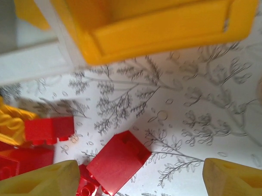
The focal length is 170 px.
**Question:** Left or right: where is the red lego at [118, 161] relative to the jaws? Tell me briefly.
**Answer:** Left, I think.

